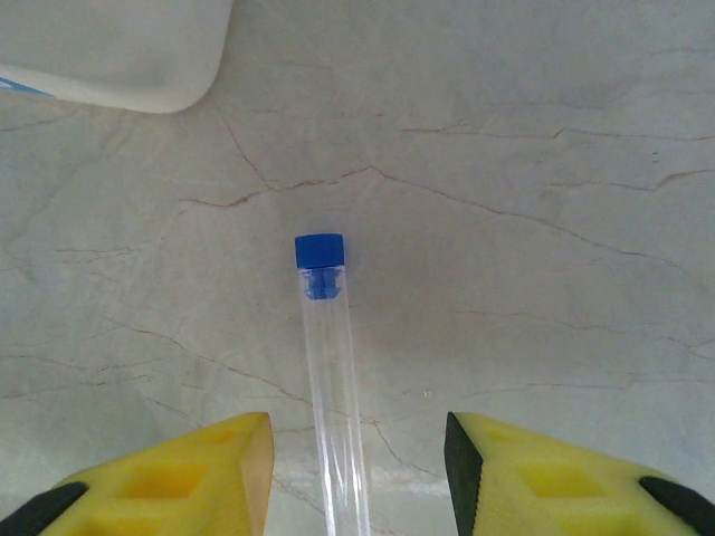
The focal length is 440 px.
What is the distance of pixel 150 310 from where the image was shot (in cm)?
15.9

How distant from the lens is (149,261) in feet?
0.519

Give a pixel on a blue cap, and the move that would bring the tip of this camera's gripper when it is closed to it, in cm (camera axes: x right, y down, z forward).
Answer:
[320, 250], offset (-1.2, -4.1, 4.5)

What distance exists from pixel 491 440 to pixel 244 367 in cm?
10.1

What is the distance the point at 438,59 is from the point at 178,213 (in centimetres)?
10.3

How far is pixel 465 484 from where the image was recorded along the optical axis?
0.078 m

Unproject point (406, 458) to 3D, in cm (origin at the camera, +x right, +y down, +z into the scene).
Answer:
(1.8, 6.4, 14.9)

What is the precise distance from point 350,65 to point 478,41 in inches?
1.66

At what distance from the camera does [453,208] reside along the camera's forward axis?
0.471 ft

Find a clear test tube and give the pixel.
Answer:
(334, 369)

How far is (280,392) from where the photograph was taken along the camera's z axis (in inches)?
6.05

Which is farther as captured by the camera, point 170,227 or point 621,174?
point 170,227

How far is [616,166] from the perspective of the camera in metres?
0.137

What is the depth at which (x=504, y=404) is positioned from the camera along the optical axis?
144mm

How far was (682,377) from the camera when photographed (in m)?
0.136

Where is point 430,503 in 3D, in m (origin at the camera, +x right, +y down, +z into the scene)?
(0.027, 0.079, 0.148)

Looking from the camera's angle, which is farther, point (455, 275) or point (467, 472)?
point (455, 275)

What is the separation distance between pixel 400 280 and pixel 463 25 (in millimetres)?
86
